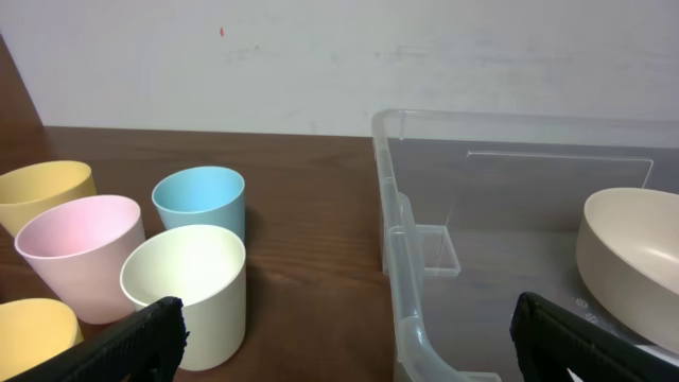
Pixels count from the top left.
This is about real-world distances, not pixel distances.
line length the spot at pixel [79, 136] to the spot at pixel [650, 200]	31.1 inches
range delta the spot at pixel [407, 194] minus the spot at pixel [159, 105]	-8.7 inches
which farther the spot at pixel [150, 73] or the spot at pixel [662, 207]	The spot at pixel [150, 73]
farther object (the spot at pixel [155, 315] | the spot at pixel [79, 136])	The spot at pixel [79, 136]
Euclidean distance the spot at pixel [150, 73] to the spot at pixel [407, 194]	18.4 inches
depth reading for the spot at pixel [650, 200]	12.5 inches
